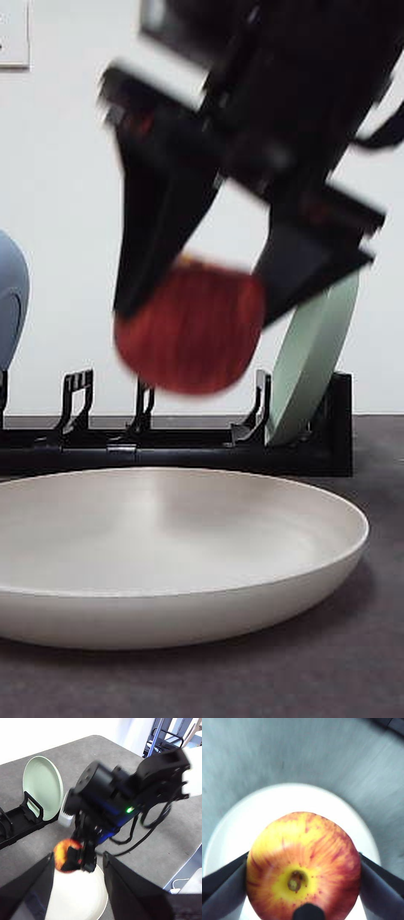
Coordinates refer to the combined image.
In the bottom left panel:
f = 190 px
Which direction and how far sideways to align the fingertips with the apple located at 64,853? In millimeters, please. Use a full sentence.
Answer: I need to move sideways to line up with the apple located at 64,853, and the move is 26 millimeters to the left.
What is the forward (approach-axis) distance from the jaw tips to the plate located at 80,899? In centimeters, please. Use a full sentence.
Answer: The gripper's remaining advance to be level with the plate located at 80,899 is 26.4 centimeters.
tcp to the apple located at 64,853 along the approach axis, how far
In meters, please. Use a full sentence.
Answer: Along where the gripper points, the separation between its tips and the apple located at 64,853 is 0.194 meters.
